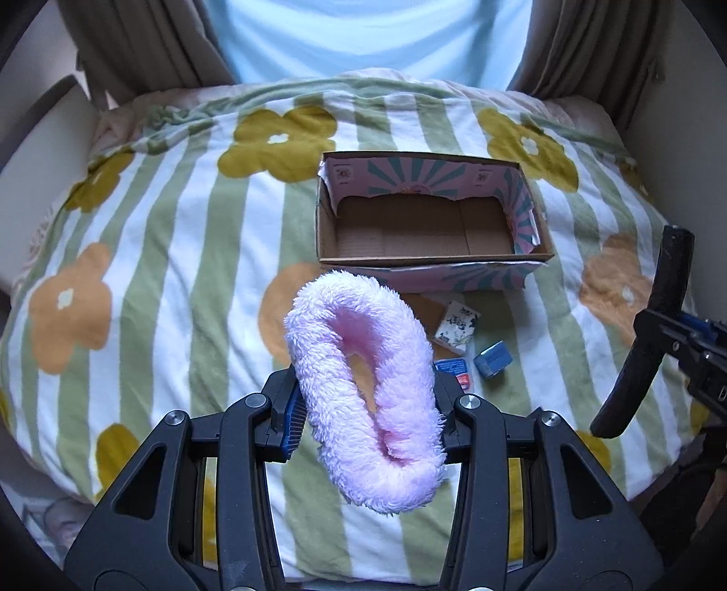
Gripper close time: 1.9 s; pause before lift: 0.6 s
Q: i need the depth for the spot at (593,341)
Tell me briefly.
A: 35.9cm.
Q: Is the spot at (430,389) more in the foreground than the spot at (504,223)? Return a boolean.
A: true
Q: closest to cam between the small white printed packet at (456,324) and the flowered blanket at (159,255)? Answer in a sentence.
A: It looks like the small white printed packet is nearer.
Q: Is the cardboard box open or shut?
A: The cardboard box is open at the top.
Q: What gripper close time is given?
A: 1.9 s
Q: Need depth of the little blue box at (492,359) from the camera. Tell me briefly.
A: Looks like 33.6cm.
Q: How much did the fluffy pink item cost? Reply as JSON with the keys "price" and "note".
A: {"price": null, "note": "The photo can't show what it cost."}
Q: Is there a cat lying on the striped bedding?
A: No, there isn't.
